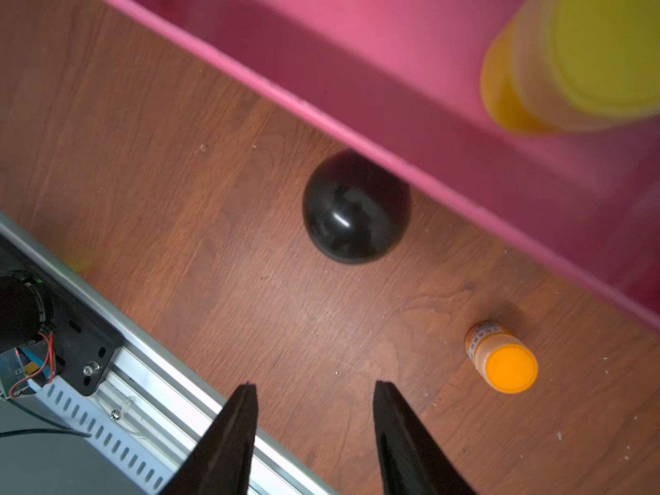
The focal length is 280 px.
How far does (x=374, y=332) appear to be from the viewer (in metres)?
0.229

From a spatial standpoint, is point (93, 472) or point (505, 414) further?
point (93, 472)

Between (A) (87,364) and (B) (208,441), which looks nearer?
(B) (208,441)

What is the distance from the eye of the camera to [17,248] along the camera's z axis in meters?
0.258

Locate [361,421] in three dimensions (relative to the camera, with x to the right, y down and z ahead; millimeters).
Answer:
(27, 139, 241)

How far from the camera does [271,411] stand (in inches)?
9.82

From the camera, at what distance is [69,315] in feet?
0.831

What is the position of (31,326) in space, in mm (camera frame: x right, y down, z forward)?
(-268, 66, 241)

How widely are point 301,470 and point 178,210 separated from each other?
24.2cm

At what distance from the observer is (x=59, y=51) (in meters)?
0.228

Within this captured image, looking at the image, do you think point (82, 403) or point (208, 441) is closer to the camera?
point (208, 441)

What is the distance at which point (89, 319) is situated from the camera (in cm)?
25.0

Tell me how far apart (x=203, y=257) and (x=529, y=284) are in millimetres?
260

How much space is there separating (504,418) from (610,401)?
0.075 metres

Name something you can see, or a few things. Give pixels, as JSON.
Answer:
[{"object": "open pink drawer", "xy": [427, 128]}, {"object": "round black knob", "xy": [357, 205]}]

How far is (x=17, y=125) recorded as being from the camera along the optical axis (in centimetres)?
24.0

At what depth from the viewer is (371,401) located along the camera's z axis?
0.778ft

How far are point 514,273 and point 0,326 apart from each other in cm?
40.7
